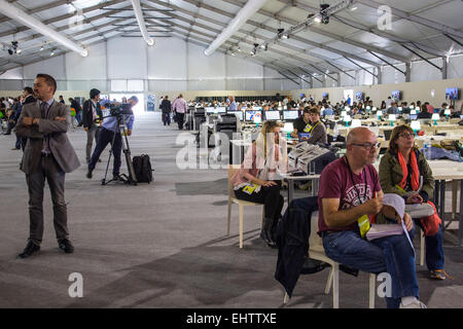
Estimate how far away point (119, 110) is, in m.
7.355
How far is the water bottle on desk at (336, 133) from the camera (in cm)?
1005.1
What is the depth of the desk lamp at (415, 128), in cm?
856.2
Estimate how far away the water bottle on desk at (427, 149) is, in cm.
536.1
